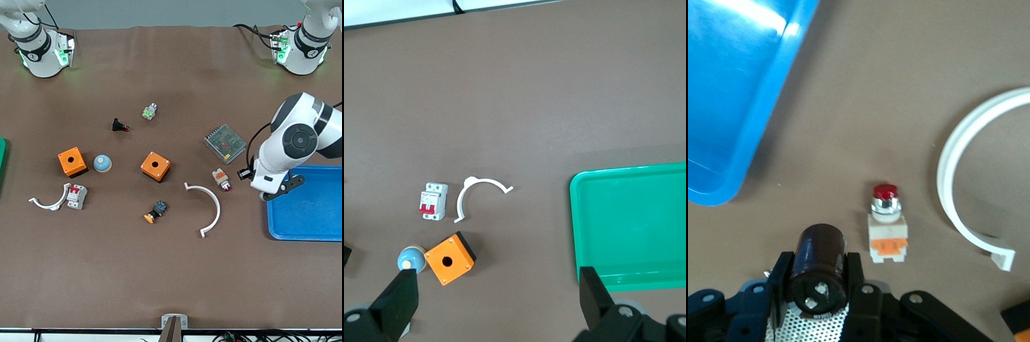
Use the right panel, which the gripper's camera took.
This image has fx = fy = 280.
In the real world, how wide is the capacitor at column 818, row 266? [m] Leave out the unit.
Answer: 0.025
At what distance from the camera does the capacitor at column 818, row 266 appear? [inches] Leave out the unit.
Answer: 5.1
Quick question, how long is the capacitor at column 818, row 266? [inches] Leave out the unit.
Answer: 1.9
